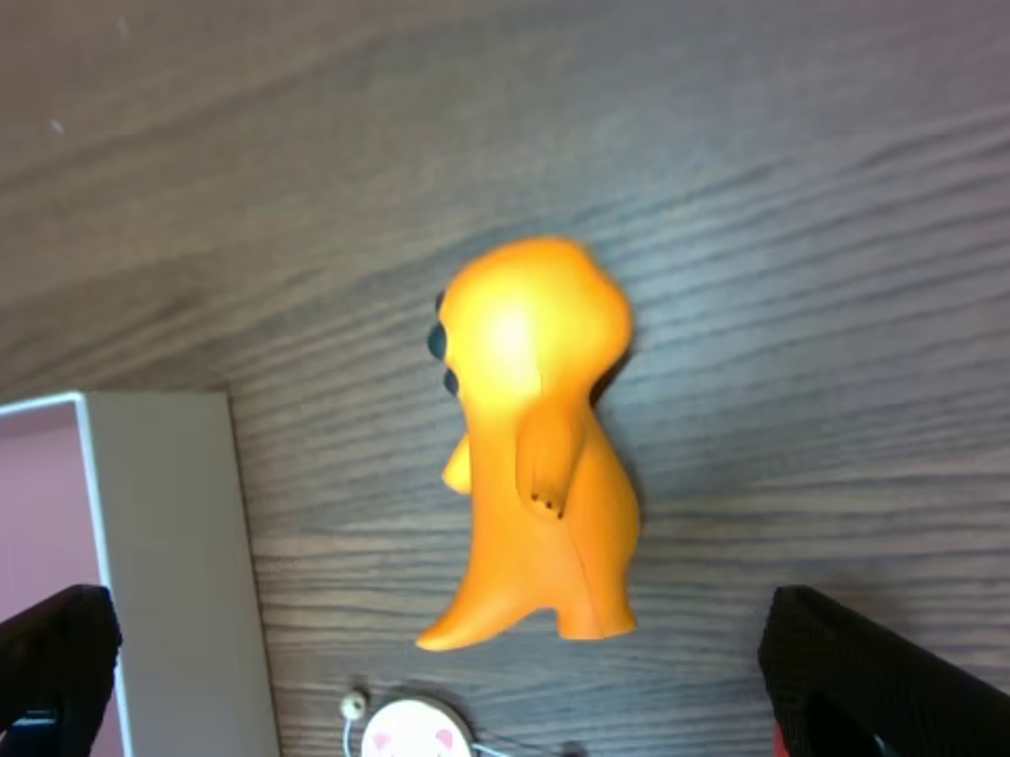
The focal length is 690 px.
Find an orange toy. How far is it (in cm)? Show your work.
Position in the image: (531, 337)
Endpoints: (527, 615), (542, 241)
Apparent size = √((542 - 527)² + (615 - 241)²) = 374 px
True size ≈ 12.6 cm
Depth = focal length × true size / apparent size = 690 × 12.6 / 374 = 23.2 cm
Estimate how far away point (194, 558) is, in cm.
28.0
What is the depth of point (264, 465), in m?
0.322
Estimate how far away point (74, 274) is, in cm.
36.1
